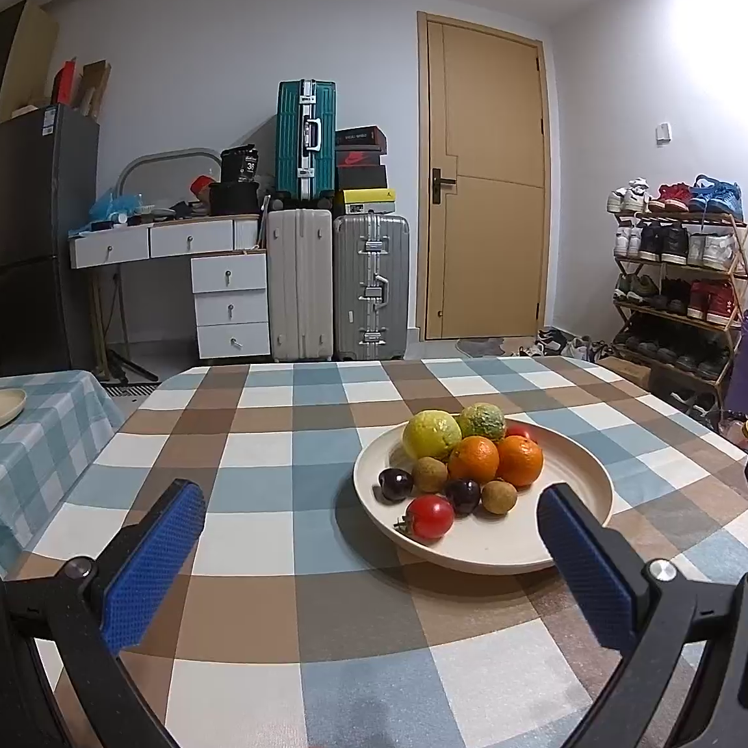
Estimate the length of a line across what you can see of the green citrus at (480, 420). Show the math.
Actual size ~ 4.9 cm
Edges: (457, 418), (505, 424)
Apparent size = sqrt((505 - 457)**2 + (424 - 418)**2) = 48 px
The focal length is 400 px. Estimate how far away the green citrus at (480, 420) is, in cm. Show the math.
Depth = focal length * actual size / apparent size = 400 * 4.9 / 48 = 40.8 cm
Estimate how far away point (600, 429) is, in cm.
45.4
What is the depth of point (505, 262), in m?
2.884
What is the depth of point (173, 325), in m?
2.488
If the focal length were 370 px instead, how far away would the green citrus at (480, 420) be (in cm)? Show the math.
Depth = focal length * actual size / apparent size = 370 * 4.9 / 48 = 37.8 cm
